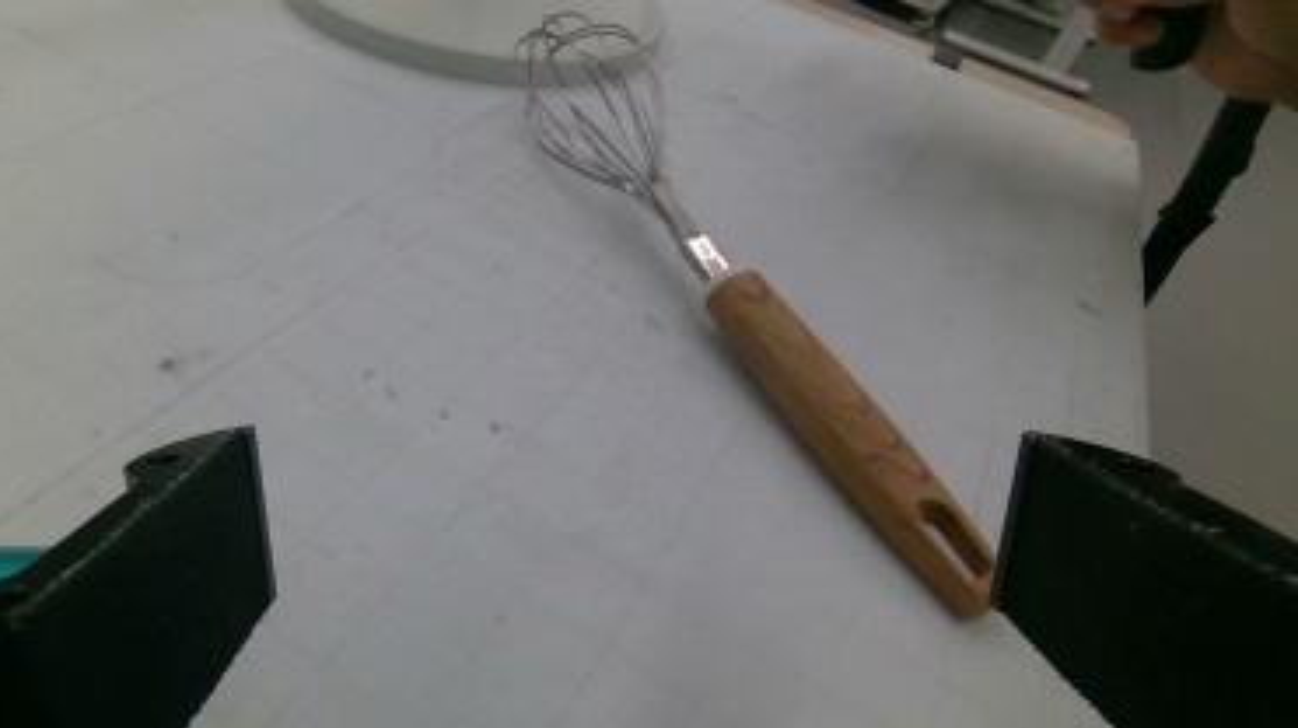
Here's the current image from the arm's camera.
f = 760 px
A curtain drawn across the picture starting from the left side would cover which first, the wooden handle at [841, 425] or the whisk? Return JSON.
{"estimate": "the whisk"}
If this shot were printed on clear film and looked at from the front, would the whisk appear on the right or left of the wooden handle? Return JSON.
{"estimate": "left"}
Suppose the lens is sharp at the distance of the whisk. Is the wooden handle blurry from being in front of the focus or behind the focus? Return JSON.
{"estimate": "in front of the focus"}
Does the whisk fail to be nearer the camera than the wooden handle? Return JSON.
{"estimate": "yes"}
